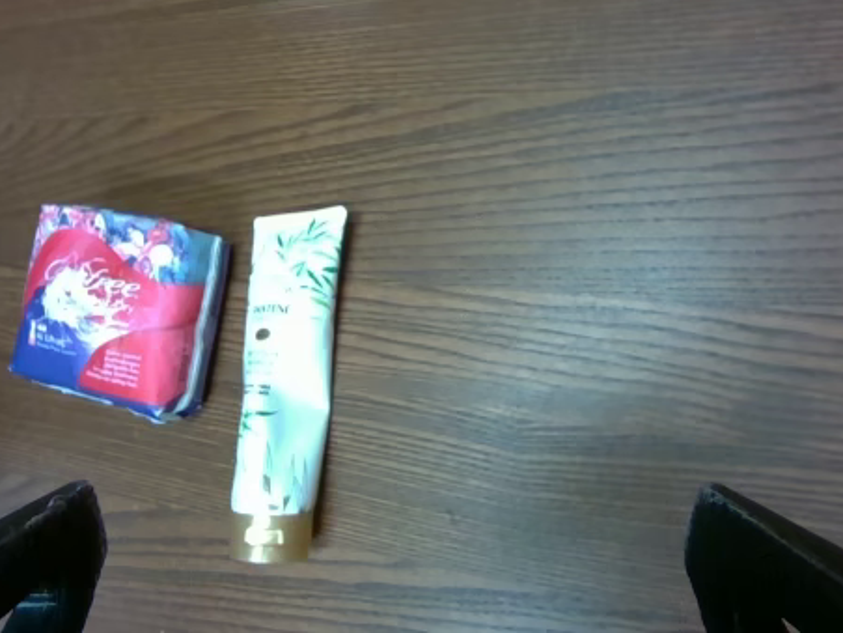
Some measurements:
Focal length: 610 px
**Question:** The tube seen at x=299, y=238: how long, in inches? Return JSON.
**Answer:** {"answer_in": 8}

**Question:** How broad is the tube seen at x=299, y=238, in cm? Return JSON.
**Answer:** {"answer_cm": 5}

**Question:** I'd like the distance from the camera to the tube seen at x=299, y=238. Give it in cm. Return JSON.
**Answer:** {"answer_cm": 38}

